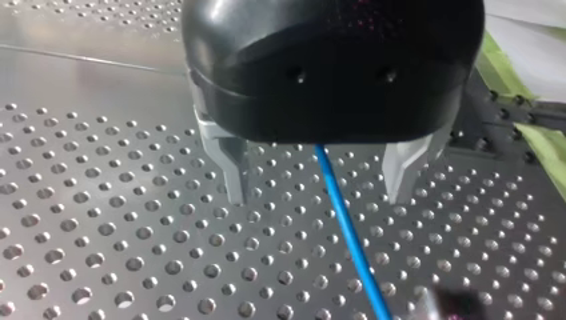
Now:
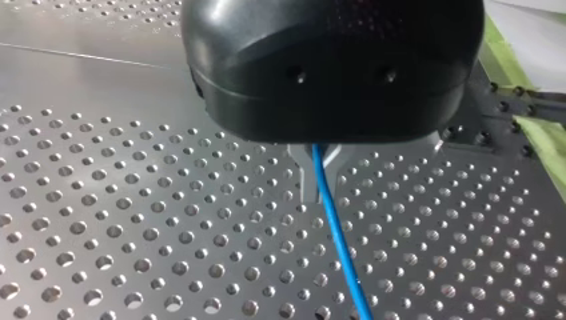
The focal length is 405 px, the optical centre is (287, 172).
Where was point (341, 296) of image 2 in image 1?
[341, 299]
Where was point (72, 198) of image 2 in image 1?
[64, 195]
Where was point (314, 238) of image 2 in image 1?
[313, 239]
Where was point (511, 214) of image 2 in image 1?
[516, 219]
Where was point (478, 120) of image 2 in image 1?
[479, 127]
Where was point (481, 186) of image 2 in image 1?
[484, 190]
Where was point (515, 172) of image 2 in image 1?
[518, 178]
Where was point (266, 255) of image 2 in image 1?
[263, 255]
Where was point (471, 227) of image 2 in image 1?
[475, 231]
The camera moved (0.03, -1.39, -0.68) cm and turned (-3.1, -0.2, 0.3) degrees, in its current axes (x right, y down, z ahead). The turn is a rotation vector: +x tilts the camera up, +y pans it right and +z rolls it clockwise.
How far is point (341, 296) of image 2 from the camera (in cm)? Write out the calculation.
Same point in image 1: (341, 299)
Lens distortion: small
Corrected for the turn = (341, 299) rotated by (3.1, 0.2, -0.3) degrees = (342, 275)
Parallax in y = 275 - 296 = -21 px
Pixels from centre = 275 - 172 = 103 px
Depth = (focal length * move down - pixels from centre * move ahead) / parallax = (405 * (-1.39) - 103 * (-0.68)) / (-21) = (-562.95 - (-70.04)) / (-21) = -492.91 / (-21) = 23.5 cm
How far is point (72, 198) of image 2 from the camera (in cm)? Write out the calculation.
Same point in image 1: (64, 195)
Lens distortion: small
Corrected for the turn = (64, 195) rotated by (3.1, 0.2, -0.3) degrees = (66, 174)
Parallax in y = 174 - 198 = -24 px
Pixels from centre = 174 - 172 = 2 px
Depth = (focal length * move down - pixels from centre * move ahead) / parallax = (405 * (-1.39) - 2 * (-0.68)) / (-24) = (-562.95 - (-1.36)) / (-24) = -561.59 / (-24) = 23.4 cm
